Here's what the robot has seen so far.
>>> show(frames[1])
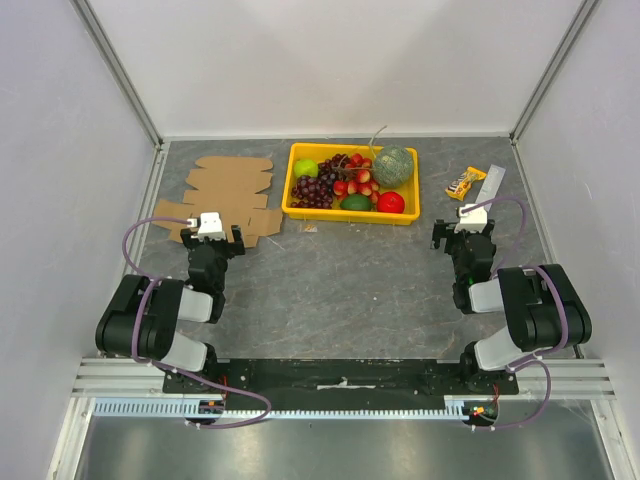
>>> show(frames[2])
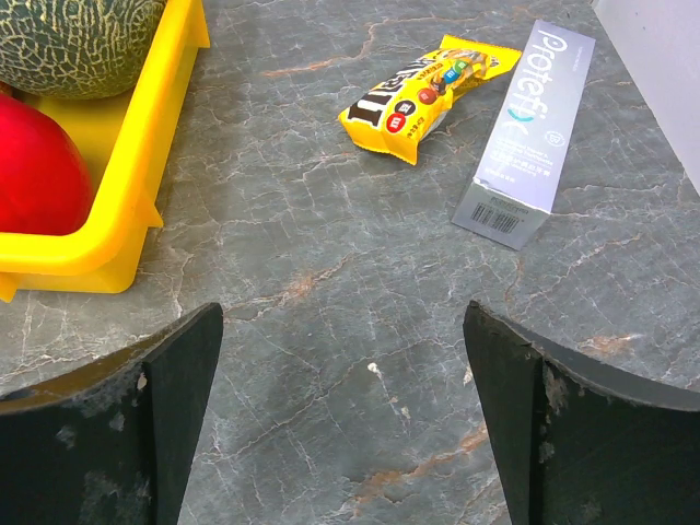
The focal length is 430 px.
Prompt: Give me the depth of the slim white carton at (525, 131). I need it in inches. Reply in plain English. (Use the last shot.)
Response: The camera is 9.5 in from the slim white carton at (525, 131).

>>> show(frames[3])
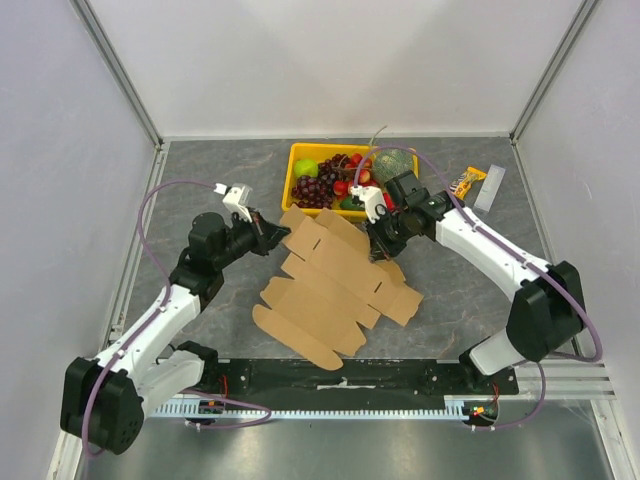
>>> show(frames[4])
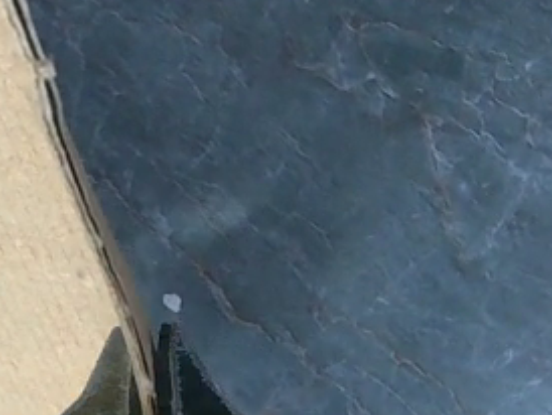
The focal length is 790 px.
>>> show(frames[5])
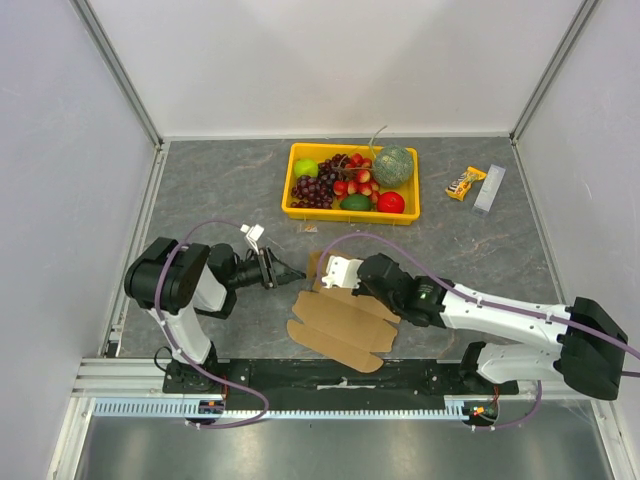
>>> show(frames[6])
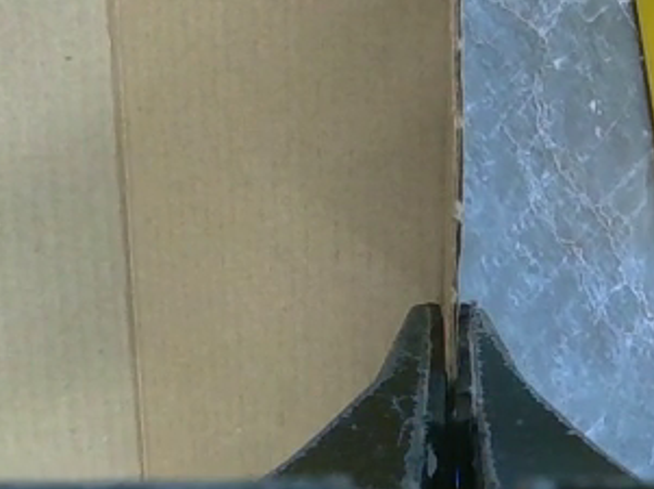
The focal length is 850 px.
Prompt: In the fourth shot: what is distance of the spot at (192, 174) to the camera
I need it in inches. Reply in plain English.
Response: About 10.3 in.

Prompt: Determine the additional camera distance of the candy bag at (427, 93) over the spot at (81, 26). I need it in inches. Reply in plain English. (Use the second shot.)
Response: Depth difference is 2.1 in.

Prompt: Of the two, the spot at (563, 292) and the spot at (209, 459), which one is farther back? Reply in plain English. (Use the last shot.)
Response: The spot at (563, 292) sits farther back.

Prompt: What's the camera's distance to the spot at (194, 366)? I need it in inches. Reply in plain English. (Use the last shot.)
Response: Close to 8.8 in.

